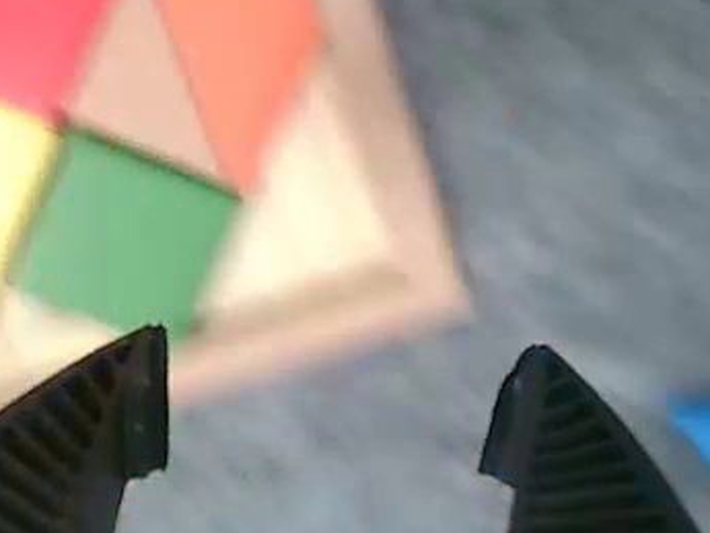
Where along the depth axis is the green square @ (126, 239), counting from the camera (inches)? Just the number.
7.1
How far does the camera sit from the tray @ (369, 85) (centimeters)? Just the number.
16.9
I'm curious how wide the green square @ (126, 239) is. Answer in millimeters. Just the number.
36
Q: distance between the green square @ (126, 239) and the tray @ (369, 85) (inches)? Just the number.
2.2
